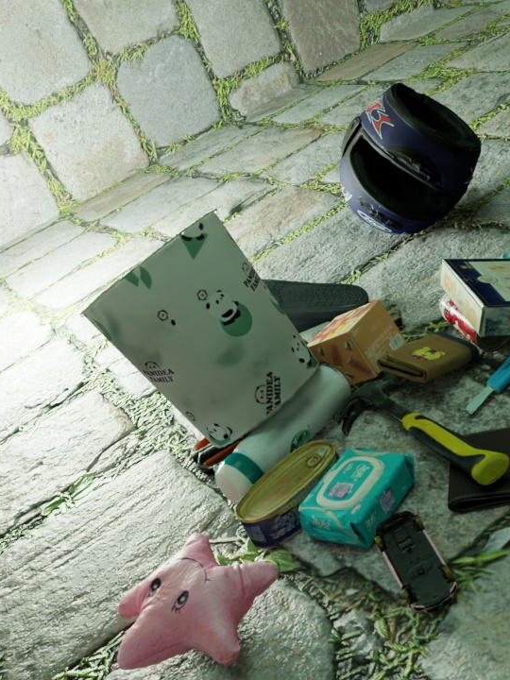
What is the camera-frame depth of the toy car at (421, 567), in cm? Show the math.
Opposite edges: (390, 516), (441, 606)
True size across the view ≈ 10.5 cm
Apparent size = sqrt((441 - 390)^2 + (606 - 516)^2) = 103 px
Focal length ≈ 870 px
Depth = focal length * true size / apparent size = 870 * 10.5 / 103 = 88.7 cm
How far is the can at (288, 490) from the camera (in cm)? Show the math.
Opposite edges: (246, 534), (336, 450)
True size across the view ≈ 14.8 cm
Apparent size = sqrt((336 - 246)^2 + (534 - 450)^2) = 123 px
Depth = focal length * true size / apparent size = 870 * 14.8 / 123 = 104.7 cm
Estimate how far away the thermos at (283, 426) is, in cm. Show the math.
Opposite edges: (221, 492), (344, 375)
True size across the view ≈ 22.3 cm
Apparent size = sqrt((344 - 221)^2 + (492 - 375)^2) = 170 px
Depth = focal length * true size / apparent size = 870 * 22.3 / 170 = 114.1 cm
